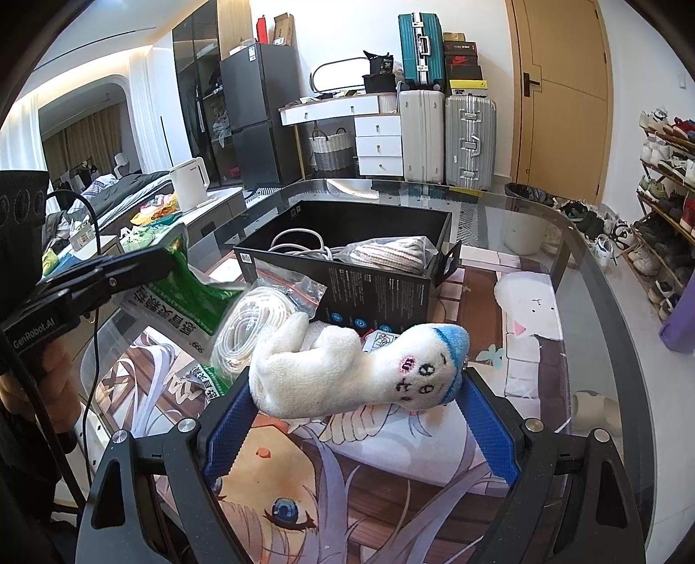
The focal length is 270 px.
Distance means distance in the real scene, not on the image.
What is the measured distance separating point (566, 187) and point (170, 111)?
4209 mm

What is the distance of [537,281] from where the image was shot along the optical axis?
26.7 centimetres

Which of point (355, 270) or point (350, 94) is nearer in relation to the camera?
point (355, 270)

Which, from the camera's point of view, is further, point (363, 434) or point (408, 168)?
point (408, 168)

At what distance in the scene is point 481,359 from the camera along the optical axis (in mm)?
199

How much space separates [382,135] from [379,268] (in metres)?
1.88

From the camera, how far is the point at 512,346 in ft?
0.67

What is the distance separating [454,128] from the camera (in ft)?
4.61

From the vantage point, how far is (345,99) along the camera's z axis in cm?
152.0

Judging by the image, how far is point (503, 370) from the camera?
0.616 ft

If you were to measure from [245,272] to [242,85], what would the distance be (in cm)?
246.4

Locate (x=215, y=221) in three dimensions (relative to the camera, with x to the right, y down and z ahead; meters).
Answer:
(-0.609, -0.334, 0.967)

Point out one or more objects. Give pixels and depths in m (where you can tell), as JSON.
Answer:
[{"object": "bagged striped cloth", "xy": [387, 256], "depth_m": 0.184}, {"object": "box", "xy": [382, 295], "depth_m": 0.188}, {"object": "white cable", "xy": [300, 245]}, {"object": "printed mat", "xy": [391, 499], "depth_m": 0.127}, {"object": "blue cap", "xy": [455, 349], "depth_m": 0.098}]

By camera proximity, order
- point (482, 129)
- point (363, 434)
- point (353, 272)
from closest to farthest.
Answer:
point (363, 434)
point (353, 272)
point (482, 129)

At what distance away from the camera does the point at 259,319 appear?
7.68 inches

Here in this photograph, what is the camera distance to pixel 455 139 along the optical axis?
4.770 feet

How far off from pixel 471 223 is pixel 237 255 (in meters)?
0.36

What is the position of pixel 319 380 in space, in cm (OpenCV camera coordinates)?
(-1.5, 2.9, 9.3)
